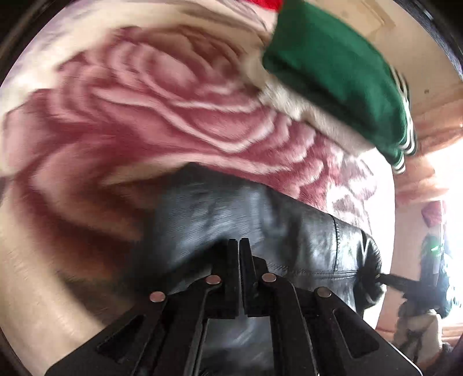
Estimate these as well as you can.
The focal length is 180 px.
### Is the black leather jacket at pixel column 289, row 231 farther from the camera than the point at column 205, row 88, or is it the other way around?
the point at column 205, row 88

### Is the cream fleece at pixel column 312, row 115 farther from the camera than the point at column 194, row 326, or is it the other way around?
the cream fleece at pixel column 312, row 115

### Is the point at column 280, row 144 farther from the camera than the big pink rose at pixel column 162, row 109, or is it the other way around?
the point at column 280, row 144

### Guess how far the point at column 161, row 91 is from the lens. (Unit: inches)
6.9 in

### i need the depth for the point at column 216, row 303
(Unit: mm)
66 mm

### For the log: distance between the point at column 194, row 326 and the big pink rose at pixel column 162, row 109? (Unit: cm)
19.9 cm

